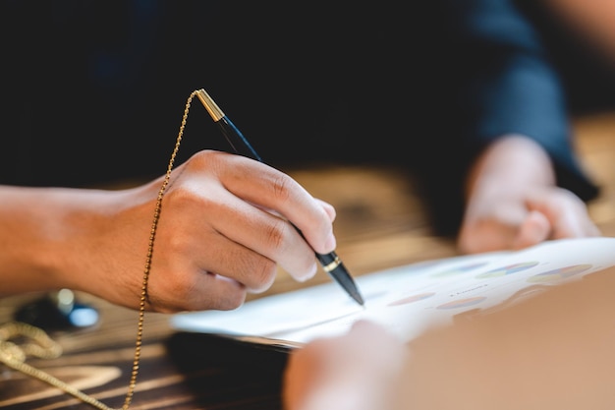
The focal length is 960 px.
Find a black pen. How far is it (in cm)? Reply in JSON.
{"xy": [250, 151], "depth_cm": 47.0}
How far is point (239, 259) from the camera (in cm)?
47.5
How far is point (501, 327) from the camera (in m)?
0.343
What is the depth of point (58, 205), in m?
0.535
